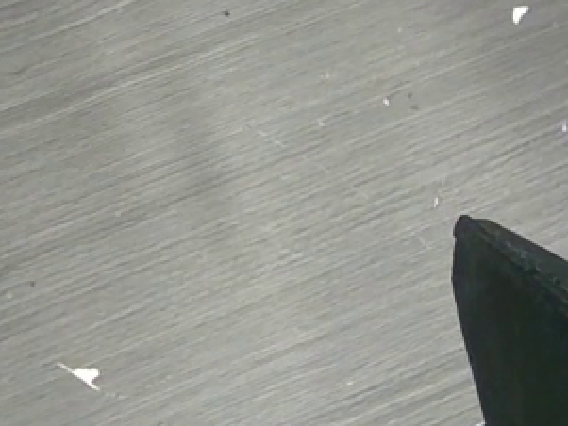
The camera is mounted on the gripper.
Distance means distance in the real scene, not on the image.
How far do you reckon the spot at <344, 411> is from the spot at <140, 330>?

110 millimeters.

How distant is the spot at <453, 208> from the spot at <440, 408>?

101 millimeters.

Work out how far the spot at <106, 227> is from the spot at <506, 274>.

289 millimeters.

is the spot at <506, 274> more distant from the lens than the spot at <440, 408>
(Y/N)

N.

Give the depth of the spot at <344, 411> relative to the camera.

421 millimeters.

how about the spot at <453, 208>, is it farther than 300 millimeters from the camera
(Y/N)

Y.

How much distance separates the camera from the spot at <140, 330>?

398 millimeters.

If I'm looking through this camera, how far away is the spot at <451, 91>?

413 millimeters.

